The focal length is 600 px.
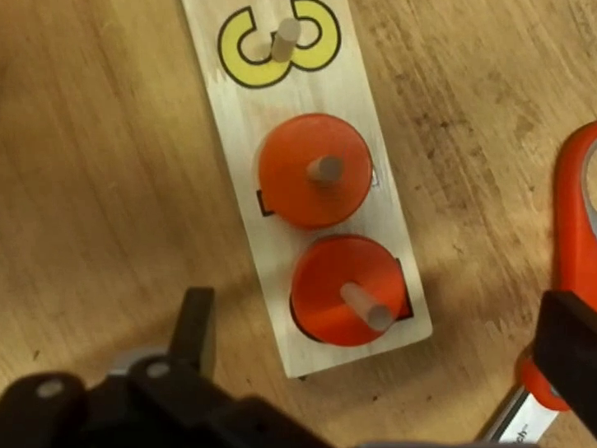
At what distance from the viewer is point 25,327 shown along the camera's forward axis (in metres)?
0.203

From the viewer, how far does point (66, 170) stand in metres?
0.202

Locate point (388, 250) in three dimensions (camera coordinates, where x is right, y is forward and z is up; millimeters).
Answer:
(31, 212, -9)

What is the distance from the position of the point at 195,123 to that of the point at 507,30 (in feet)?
0.375

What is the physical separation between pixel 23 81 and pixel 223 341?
0.366 feet

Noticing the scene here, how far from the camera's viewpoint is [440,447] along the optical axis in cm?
9.9

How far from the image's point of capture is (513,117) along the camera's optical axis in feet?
0.723

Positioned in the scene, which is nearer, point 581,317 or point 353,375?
point 581,317

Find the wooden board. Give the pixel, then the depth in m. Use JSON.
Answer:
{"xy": [303, 77], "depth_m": 0.206}

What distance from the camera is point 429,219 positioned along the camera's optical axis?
0.219m

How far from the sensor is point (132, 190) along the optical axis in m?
0.205

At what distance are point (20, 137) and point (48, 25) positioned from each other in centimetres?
3.8

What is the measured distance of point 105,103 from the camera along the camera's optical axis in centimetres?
20.2

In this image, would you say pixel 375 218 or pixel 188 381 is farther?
pixel 375 218

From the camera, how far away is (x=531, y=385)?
0.220 metres

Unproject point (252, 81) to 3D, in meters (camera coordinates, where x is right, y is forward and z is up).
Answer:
(-0.016, 0.203, 0.048)

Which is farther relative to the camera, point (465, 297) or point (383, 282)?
point (465, 297)

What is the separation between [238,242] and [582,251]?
12.0 centimetres
